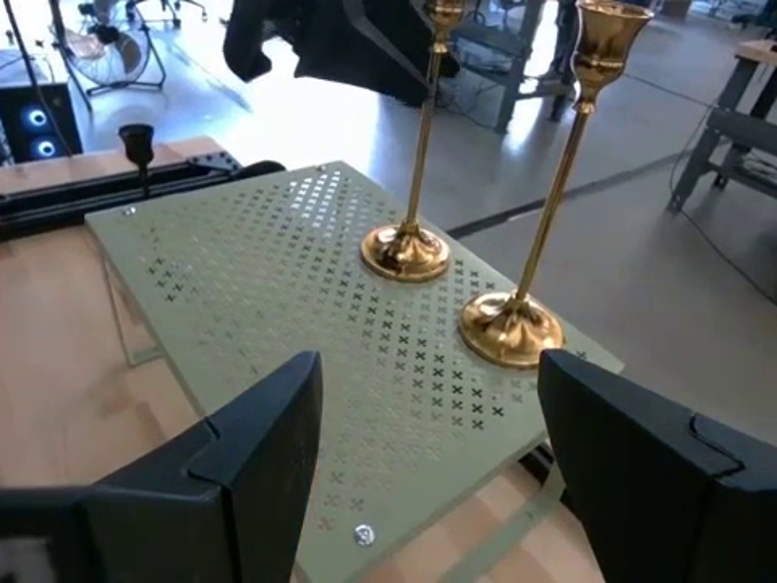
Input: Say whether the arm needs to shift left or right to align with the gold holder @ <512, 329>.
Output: Right.
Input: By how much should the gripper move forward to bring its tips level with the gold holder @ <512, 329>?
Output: About 20.0 centimeters.
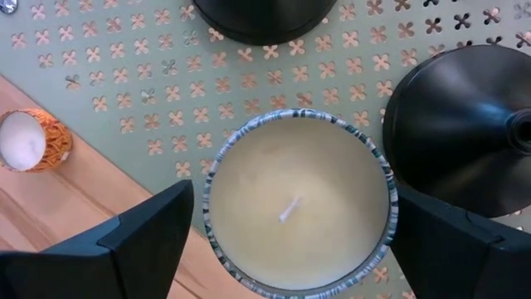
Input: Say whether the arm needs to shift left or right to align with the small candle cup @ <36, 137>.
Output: Left.
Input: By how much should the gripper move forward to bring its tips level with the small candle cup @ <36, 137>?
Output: About 14.4 centimeters.
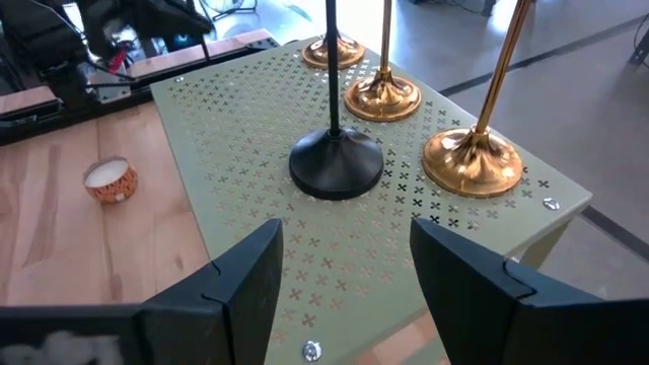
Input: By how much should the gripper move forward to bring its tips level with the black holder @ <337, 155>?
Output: About 11.6 centimeters.
